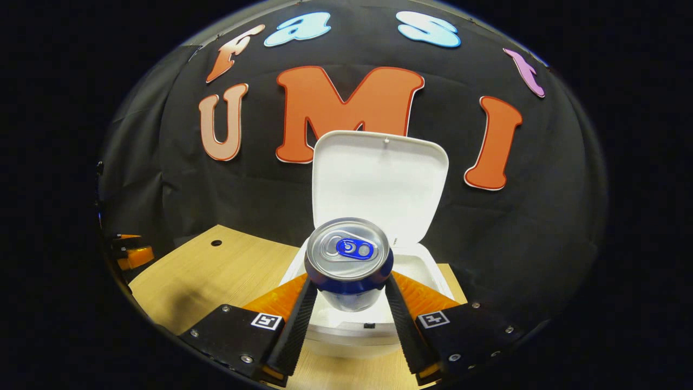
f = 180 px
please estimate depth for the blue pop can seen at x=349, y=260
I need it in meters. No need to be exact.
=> 0.10 m
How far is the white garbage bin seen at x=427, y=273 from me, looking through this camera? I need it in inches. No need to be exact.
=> 8 in
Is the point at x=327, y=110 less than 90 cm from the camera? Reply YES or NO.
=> YES
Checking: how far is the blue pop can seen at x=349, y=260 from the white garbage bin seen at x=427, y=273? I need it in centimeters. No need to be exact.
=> 17 cm
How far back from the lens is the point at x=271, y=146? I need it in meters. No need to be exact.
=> 0.42 m
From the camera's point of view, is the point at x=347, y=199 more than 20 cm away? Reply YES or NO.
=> YES
